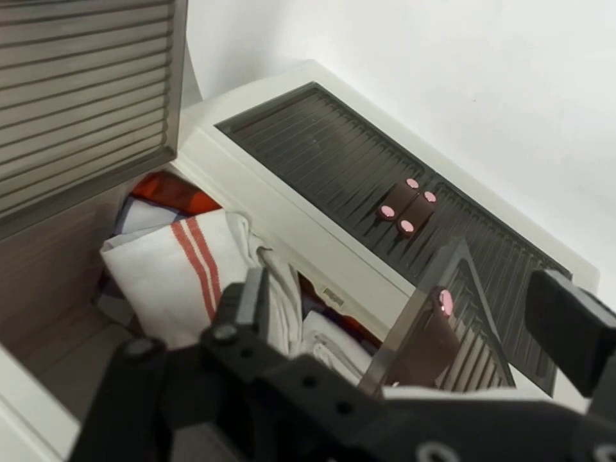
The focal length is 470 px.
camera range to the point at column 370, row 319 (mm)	384
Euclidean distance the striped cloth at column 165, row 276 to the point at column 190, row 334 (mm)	75
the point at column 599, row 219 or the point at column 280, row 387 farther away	point at column 599, row 219
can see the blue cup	No.
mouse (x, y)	Not in view.
